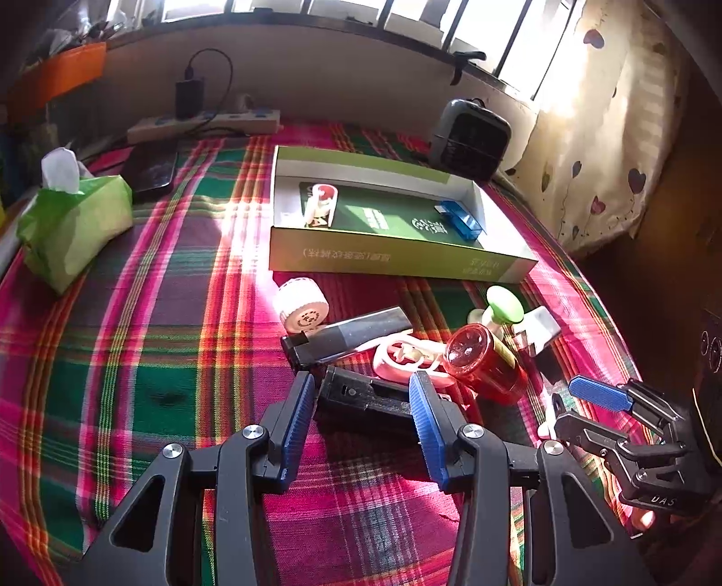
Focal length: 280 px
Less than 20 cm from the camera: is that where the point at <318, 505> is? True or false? true
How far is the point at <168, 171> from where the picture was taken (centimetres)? 21.2 cm
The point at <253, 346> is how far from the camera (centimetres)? 14.1 cm
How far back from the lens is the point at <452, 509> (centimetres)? 11.0 cm
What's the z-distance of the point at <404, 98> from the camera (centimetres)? 42.7 cm
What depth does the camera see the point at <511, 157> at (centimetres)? 51.8 cm
